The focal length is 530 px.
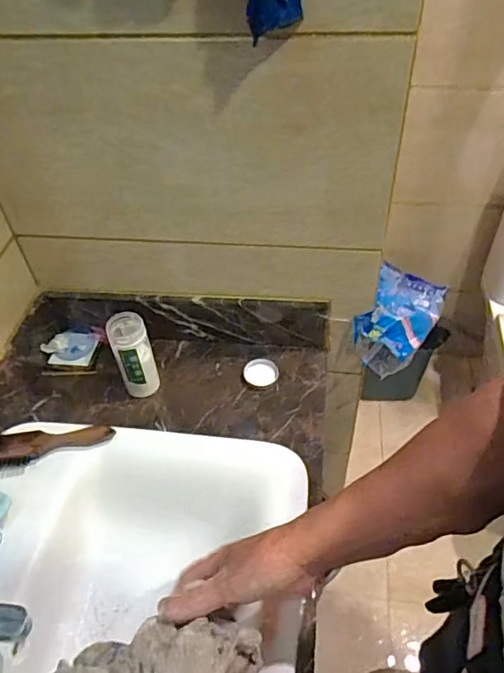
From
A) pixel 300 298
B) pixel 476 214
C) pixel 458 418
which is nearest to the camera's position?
pixel 458 418

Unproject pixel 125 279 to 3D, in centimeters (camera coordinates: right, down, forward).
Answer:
(-21.2, -9.5, 89.0)

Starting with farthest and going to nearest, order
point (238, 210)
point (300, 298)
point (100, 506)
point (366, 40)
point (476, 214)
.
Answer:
point (476, 214) > point (300, 298) > point (238, 210) > point (100, 506) > point (366, 40)

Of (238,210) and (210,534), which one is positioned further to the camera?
(238,210)

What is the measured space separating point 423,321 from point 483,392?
0.52 m

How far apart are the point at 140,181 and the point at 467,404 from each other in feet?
1.76

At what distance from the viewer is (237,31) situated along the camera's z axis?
0.61 metres

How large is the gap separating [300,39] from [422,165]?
0.75 meters

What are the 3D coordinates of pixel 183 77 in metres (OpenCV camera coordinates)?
(-0.084, -0.316, 0.650)

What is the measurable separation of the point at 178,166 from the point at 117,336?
27.6cm

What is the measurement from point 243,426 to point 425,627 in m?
0.75

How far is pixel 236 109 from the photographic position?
2.215ft

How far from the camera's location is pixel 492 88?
117.1 cm

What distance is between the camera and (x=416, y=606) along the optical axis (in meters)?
1.24

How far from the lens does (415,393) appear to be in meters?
1.64

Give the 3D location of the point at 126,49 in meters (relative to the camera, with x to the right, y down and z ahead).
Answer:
(-0.150, -0.342, 0.635)

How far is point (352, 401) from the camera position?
41.68 inches

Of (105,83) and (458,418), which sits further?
(105,83)

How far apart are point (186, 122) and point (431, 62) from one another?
0.70 metres

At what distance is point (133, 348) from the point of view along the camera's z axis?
81.0 cm

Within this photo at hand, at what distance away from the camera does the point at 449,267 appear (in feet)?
4.75

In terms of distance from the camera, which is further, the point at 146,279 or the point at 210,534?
the point at 146,279

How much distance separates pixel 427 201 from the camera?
1.33 m
